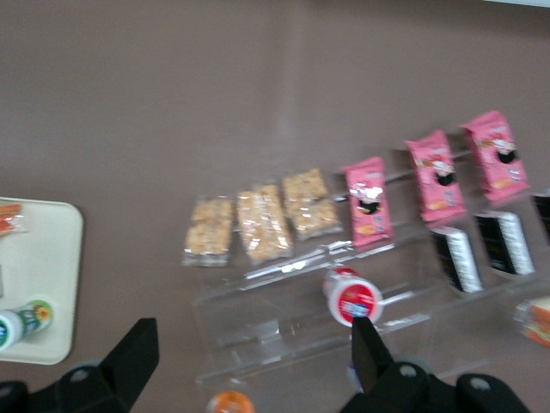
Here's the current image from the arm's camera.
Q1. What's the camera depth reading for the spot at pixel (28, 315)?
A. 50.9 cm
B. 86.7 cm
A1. A

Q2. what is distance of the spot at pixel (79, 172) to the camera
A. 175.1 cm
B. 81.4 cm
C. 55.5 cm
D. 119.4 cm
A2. C

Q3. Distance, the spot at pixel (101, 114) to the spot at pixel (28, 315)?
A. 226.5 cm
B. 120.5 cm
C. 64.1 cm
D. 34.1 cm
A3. D

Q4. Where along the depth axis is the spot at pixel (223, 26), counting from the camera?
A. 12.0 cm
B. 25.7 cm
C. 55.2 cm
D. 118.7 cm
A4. C

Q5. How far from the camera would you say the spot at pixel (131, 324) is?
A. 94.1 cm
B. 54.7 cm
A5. B

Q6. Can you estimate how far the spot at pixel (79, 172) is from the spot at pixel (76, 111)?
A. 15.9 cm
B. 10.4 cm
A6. B

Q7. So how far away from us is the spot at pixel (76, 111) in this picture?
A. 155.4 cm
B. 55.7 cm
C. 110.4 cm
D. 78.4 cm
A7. B

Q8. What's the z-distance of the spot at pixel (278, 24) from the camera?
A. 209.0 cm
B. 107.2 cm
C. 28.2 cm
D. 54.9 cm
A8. D

